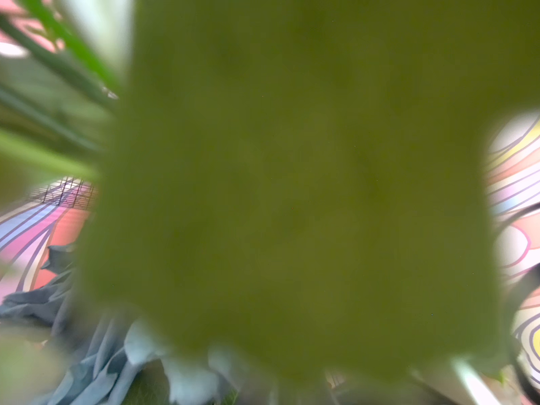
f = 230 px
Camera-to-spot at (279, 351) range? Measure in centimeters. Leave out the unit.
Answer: 7.3
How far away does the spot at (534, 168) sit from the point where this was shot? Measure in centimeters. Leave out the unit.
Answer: 38.8
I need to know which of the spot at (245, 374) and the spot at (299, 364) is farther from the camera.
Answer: spot at (245, 374)
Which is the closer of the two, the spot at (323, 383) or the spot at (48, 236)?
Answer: spot at (323, 383)
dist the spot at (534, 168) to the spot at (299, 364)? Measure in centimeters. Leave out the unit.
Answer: 59.1
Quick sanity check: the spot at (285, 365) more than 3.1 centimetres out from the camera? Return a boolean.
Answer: true
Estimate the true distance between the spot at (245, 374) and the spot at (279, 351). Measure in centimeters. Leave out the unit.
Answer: 4.5
